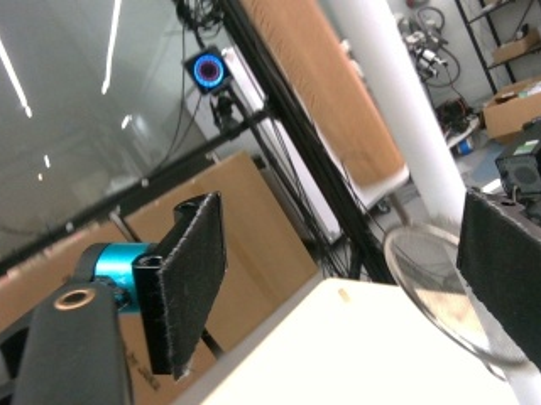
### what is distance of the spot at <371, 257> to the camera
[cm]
147.8 cm

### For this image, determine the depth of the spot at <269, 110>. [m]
1.419 m

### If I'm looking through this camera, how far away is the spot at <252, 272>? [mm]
2118 mm

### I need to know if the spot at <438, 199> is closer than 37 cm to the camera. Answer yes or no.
yes

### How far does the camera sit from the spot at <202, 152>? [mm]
1300 mm

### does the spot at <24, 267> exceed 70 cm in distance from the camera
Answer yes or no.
yes

